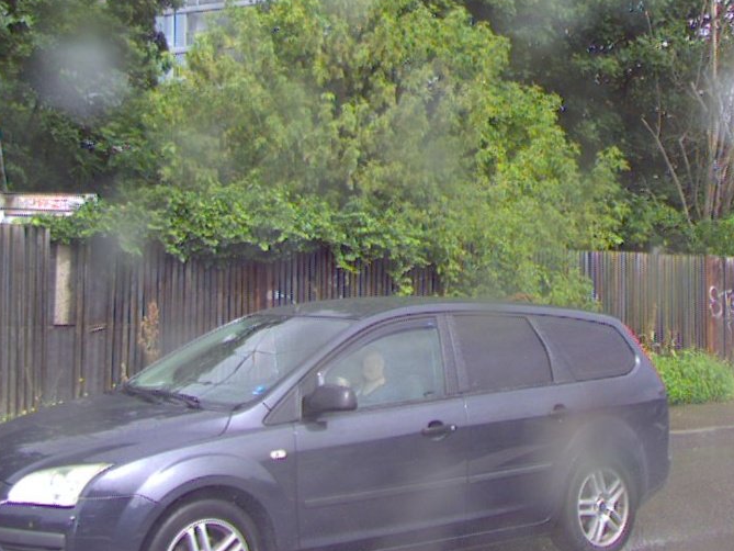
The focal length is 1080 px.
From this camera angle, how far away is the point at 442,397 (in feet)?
18.4

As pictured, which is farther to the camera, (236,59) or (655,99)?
(655,99)

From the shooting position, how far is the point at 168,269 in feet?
36.2

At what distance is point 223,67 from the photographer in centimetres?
1566

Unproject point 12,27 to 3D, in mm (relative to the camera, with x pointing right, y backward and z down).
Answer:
(-8852, -26661, -5932)

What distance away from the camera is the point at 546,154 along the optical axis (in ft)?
54.3

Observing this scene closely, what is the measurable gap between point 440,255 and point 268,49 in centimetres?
527

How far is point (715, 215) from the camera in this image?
17.1 m

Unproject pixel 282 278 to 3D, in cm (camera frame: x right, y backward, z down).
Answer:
(-95, -1197, 2)

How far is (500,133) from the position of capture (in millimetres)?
16597

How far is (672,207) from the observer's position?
1783 cm

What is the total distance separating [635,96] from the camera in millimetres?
22000

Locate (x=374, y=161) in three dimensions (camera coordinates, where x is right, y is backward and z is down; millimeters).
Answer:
(96, -14608, -1478)

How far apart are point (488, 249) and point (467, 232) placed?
0.38 meters

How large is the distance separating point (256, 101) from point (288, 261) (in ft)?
10.7

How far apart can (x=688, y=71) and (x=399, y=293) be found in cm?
890

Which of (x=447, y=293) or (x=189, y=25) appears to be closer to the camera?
(x=447, y=293)

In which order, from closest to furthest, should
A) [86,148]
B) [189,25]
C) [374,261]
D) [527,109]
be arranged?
[374,261] → [189,25] → [527,109] → [86,148]

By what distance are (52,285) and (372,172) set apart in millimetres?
5753

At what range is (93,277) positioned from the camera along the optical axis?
34.7 ft

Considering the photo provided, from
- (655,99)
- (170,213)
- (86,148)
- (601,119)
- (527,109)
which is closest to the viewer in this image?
(170,213)

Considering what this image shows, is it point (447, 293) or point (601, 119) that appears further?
point (601, 119)

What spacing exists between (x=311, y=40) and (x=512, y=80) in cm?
631
